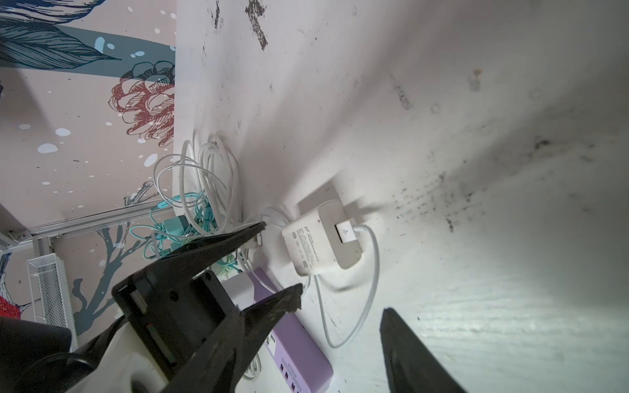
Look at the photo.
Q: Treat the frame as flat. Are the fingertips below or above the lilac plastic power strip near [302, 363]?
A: In the frame, the fingertips are above the lilac plastic power strip near [302, 363].
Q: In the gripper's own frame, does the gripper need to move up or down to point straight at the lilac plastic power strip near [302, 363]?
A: Move the gripper down.
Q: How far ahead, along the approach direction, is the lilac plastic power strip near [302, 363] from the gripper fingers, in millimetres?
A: 67 mm from the fingertips.
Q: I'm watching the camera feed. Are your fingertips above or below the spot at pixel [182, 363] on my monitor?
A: In the shot, the fingertips are above the spot at pixel [182, 363].
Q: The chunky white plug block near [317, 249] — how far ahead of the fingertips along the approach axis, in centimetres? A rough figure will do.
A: The chunky white plug block near [317, 249]: 6 cm.
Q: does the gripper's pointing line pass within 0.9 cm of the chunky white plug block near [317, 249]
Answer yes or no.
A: no
